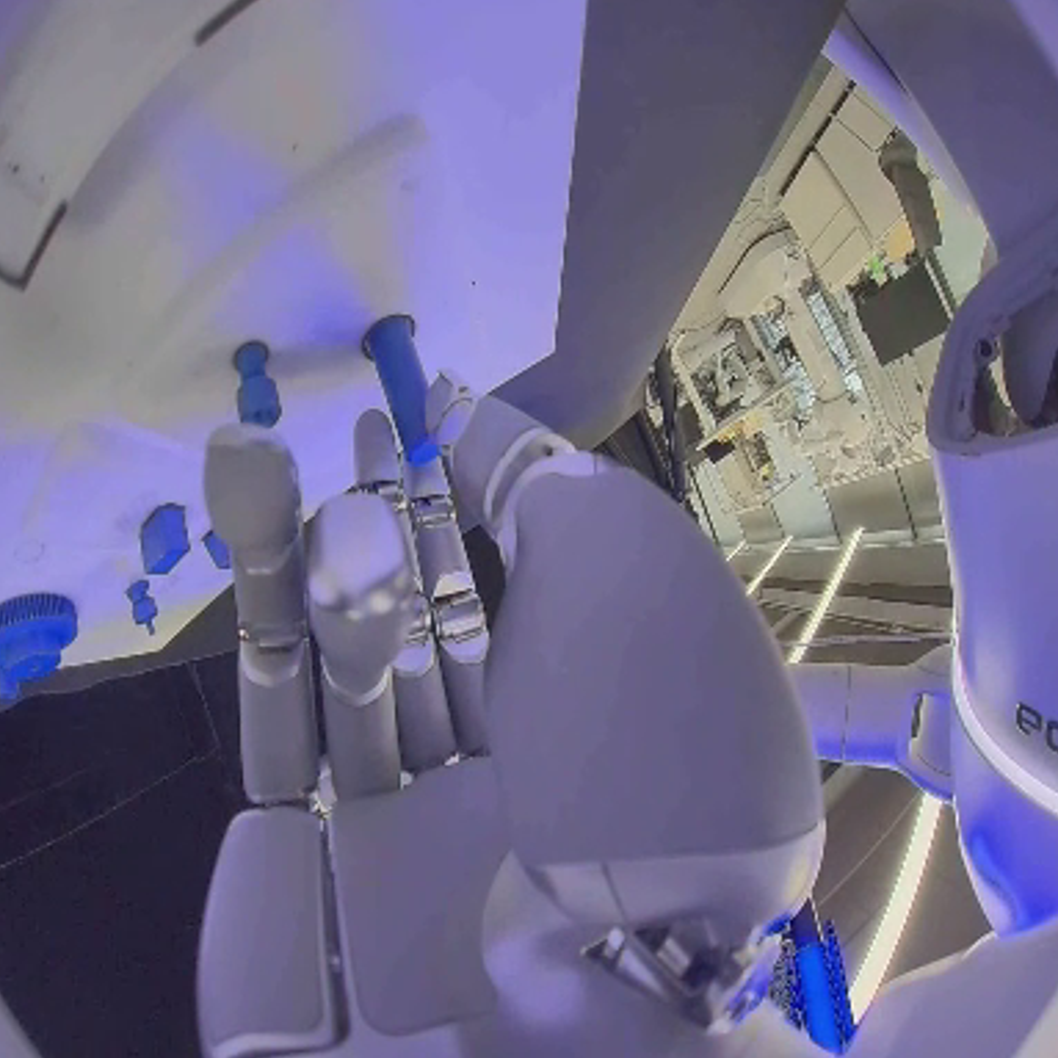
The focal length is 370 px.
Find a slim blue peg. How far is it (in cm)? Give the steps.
Position in the image: (401, 393)
Edges: (384, 320), (417, 465)
Size in pixels = √((417 − 384)² + (465 − 320)²) = 149 px
Actual size ≈ 4.8 cm
Depth = focal length × actual size / size in pixels = 370 × 4.8 / 149 = 11.9 cm
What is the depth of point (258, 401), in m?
0.091
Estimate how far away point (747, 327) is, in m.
2.717
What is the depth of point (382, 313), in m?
0.125
